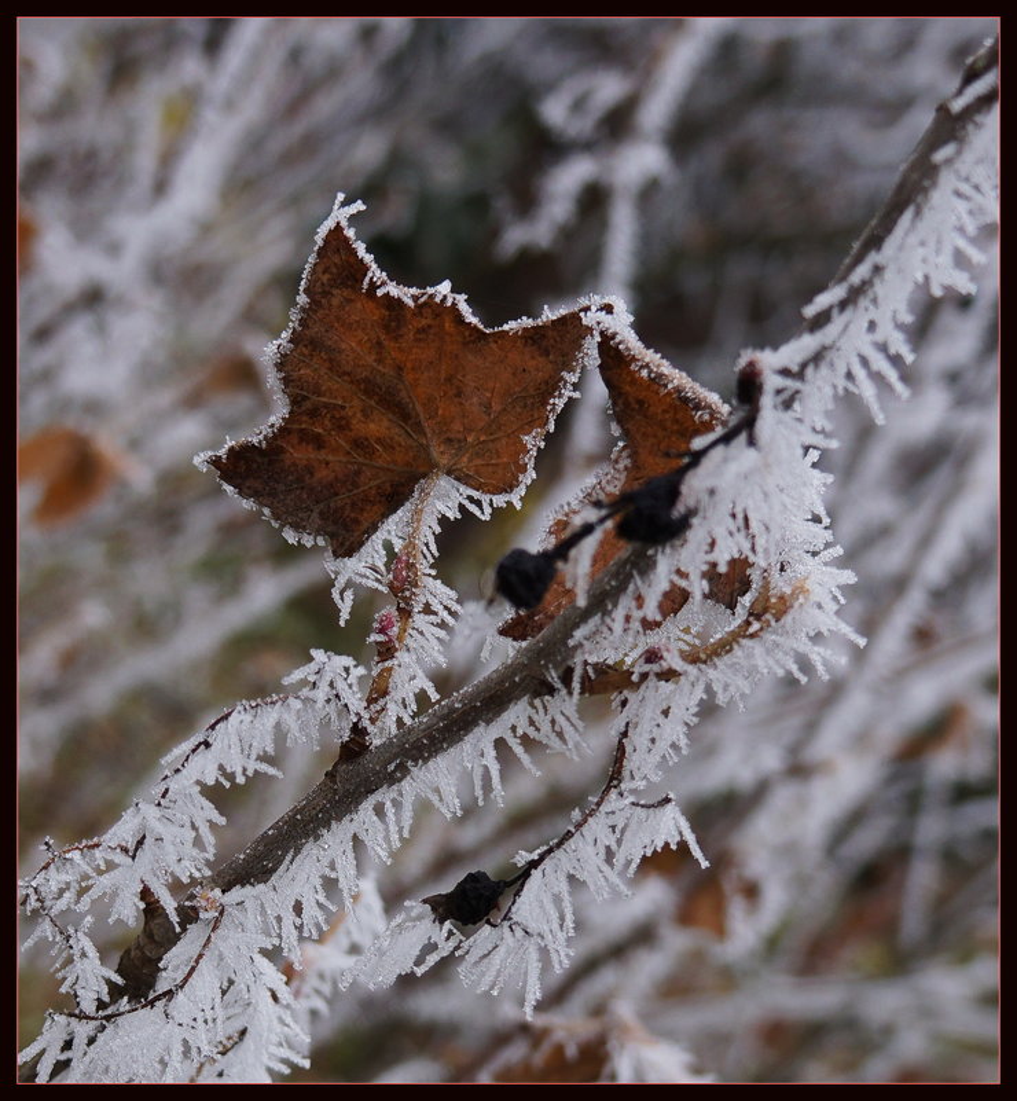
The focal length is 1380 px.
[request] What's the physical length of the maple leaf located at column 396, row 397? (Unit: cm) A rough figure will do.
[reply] Approximately 5 cm.
